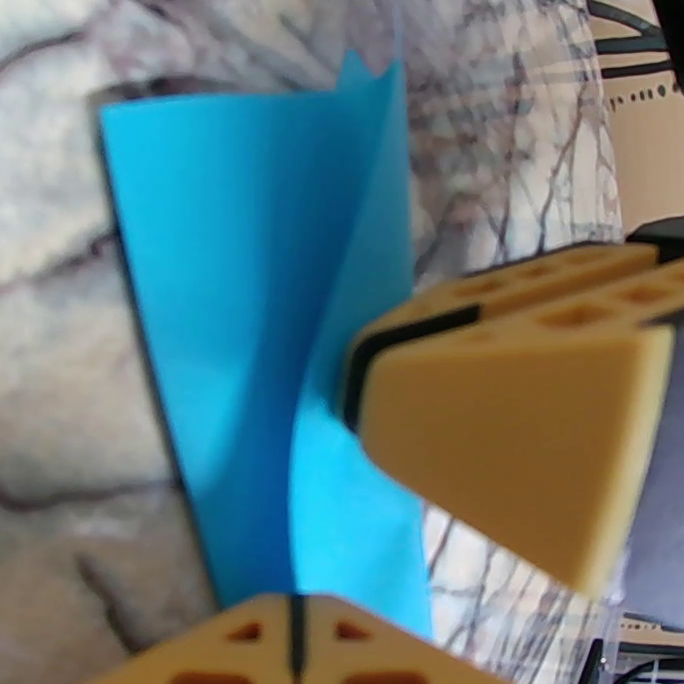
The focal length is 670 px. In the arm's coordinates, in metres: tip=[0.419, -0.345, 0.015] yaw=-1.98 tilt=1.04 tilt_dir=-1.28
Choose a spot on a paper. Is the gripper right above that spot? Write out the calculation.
Paper: pixel (260, 209)
Spot straight below the gripper: (237, 591)
Gap right in the image: about 0.003 m
Gap up in the image: about 0.059 m
Image right, in the arm's axes = (cos(yaw), sin(yaw)) = (cos(-1.98), sin(-1.98)) = (-0.398, -0.917)
Image up, in the arm's axes = (-sin(yaw), cos(yaw)) = (0.917, -0.398)
Move = gap right * image right + gap up * image up = 0.003 * (-0.398, -0.917) + 0.059 * (0.917, -0.398) = (0.053, -0.026) m
Goal = tip + move = (0.419, -0.345) + (0.053, -0.026) = (0.472, -0.371) m
Distance to move = sqrt(0.053^2 + (-0.026)^2) = 0.059 m
Lined up (within 0.02 m)? 0.059 >= 0.02, so no
